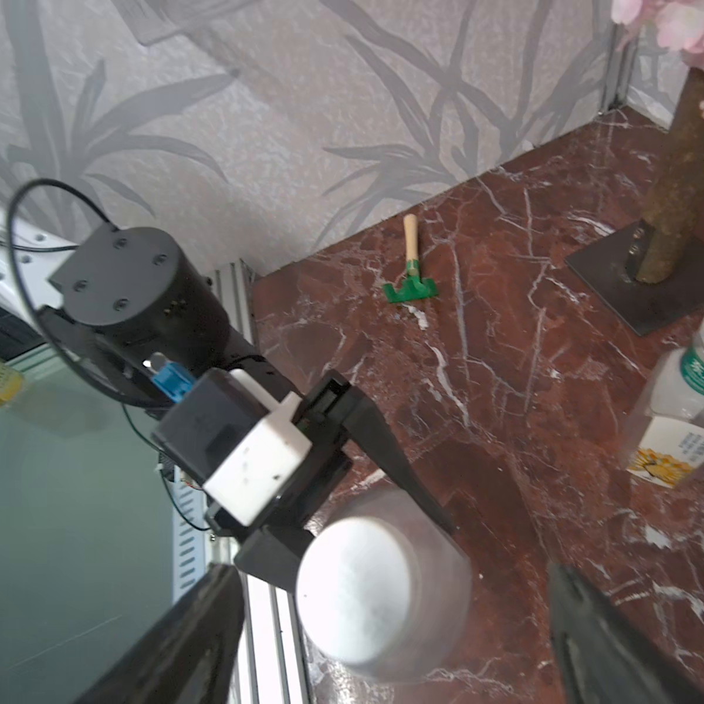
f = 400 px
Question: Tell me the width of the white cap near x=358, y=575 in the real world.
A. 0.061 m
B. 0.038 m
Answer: B.

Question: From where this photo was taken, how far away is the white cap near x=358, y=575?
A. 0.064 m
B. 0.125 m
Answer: B.

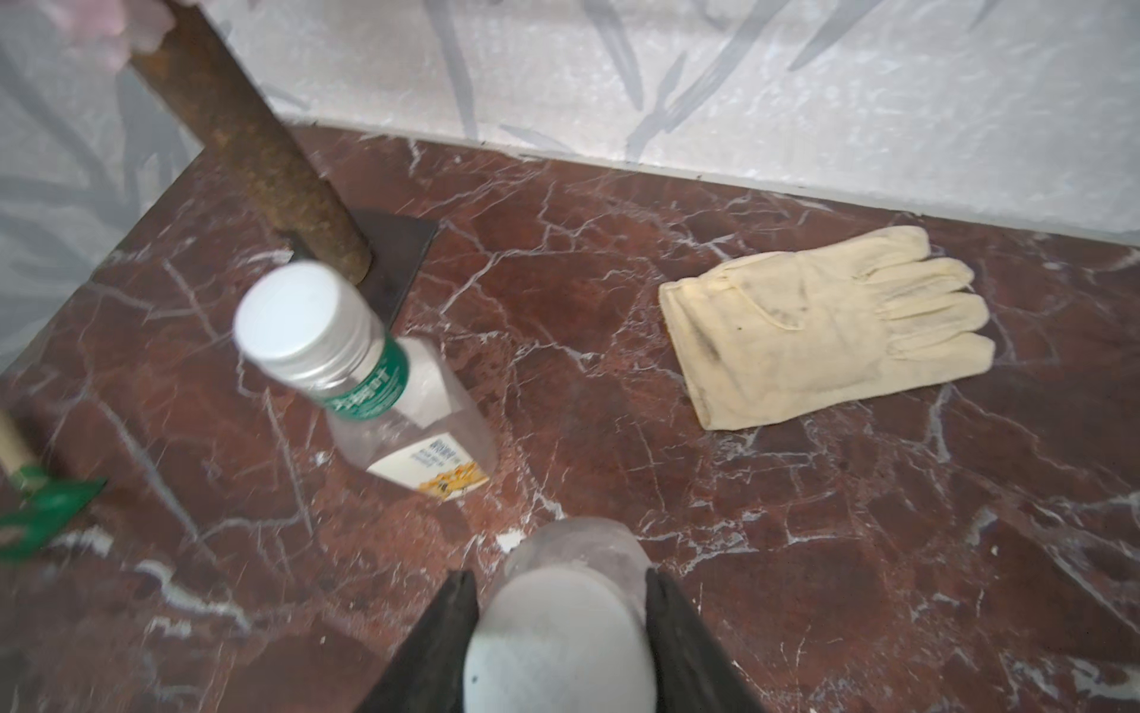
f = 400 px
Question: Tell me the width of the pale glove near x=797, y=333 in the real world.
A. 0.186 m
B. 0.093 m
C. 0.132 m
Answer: C.

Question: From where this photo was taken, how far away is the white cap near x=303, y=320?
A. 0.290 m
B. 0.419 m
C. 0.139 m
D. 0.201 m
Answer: C.

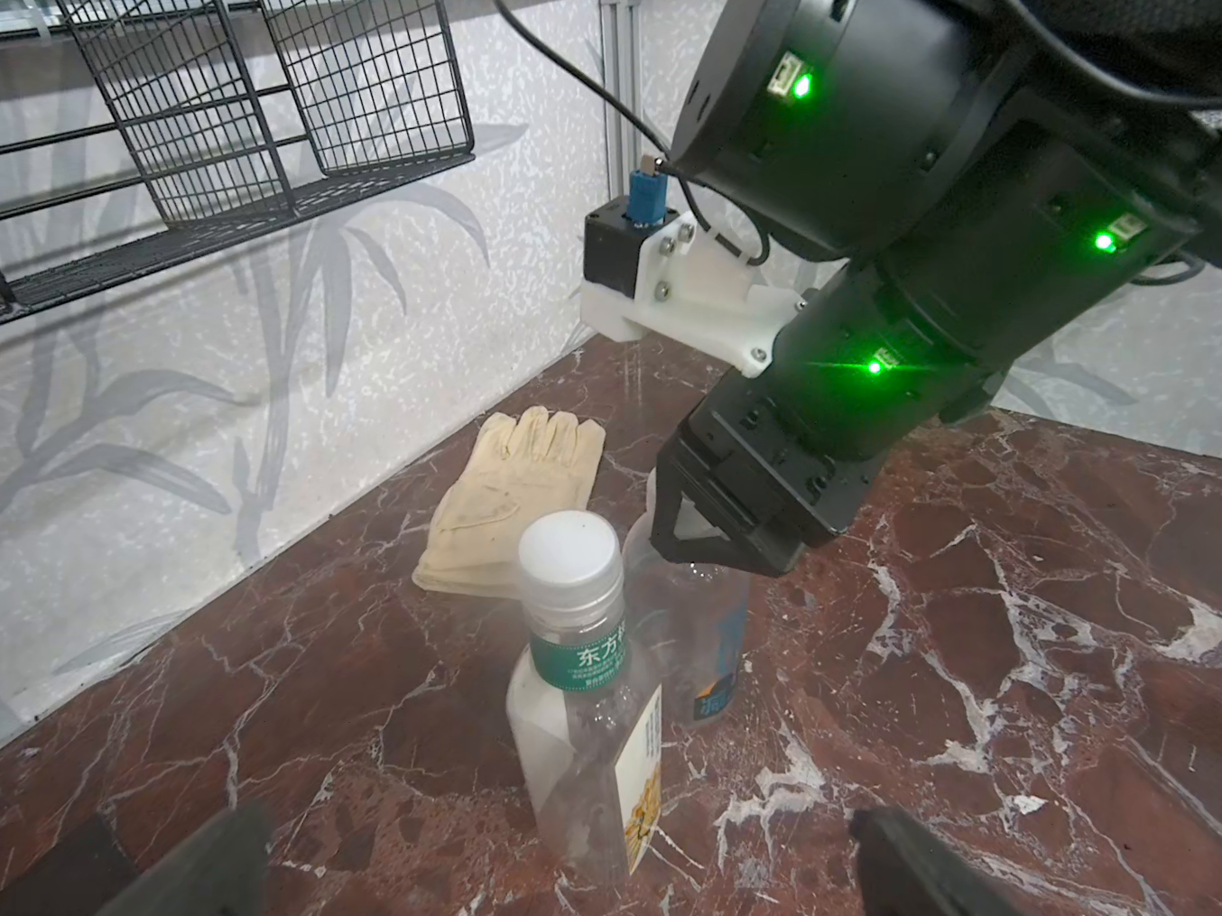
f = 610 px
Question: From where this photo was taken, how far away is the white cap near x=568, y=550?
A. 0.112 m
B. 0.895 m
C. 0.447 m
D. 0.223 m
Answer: D.

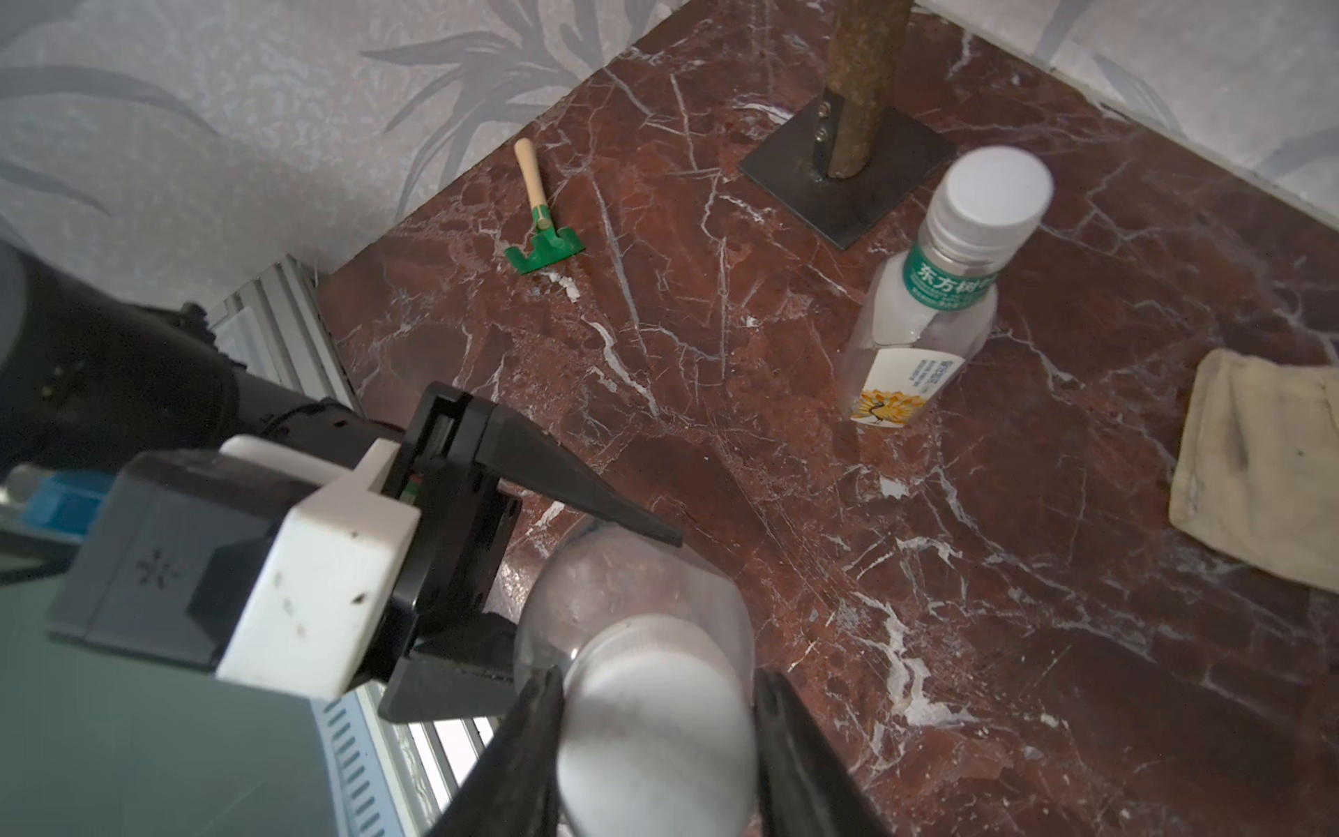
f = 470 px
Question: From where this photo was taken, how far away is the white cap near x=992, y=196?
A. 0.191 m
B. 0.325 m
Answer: A.

